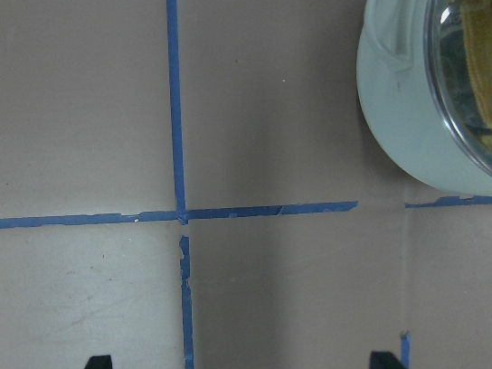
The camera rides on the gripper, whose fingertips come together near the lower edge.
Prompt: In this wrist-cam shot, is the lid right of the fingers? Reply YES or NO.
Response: YES.

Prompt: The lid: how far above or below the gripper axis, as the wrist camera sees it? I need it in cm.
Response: Offset is 18.0cm up.

